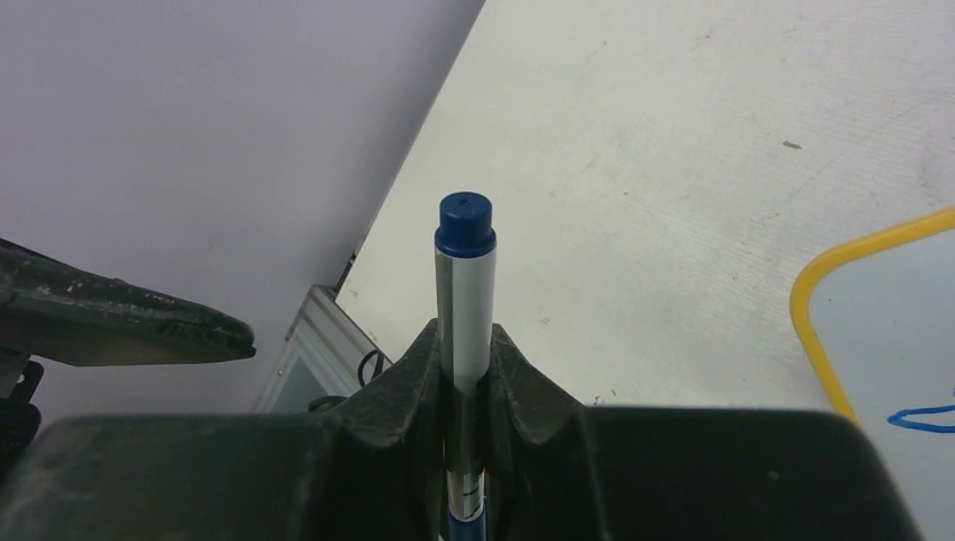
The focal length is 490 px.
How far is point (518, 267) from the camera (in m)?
0.47
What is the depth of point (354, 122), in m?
0.60
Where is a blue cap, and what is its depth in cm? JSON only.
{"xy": [465, 239], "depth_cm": 8.2}
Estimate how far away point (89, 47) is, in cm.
41.3
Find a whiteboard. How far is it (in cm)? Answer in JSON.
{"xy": [873, 293], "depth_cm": 17.6}
